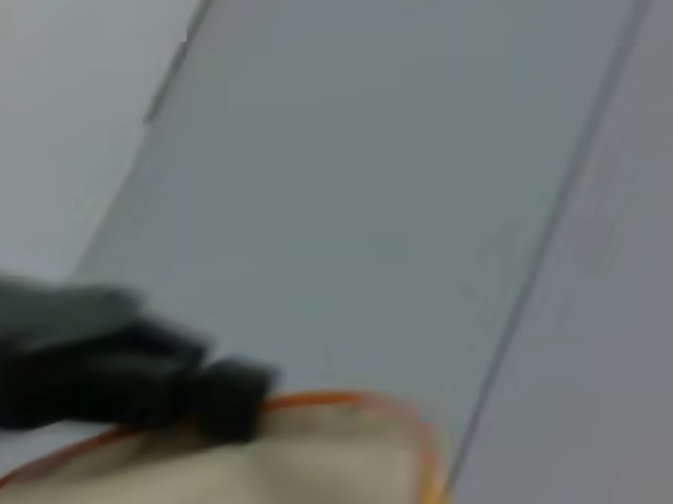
[request] What's the camera's distance to point (63, 13)? No need to be exact. Answer in a sentence.
[reply] I'd say 88cm.
[request] Depth estimate for point (13, 41), please. No need to be exact. Answer in a sentence.
[reply] It's 85cm away.
[request] whats closer to the camera point (174, 198) or point (467, 302)
Answer in a sentence.
[reply] The closer one is point (467, 302).
[request] Need depth of point (386, 231) from the camera. No need to be exact. Answer in a sentence.
[reply] It's roughly 76cm from the lens.
[request] How far off is point (13, 41) from point (427, 207)? No need to be exact. Tell me briefly.
[reply] 35cm
[request] Let me know the depth of point (520, 168). No need to be exact. Answer in a sentence.
[reply] I'd say 72cm.
[request] Camera distance of point (427, 207)? No need to be exact. Tell me briefly.
[reply] Somewhere near 75cm.
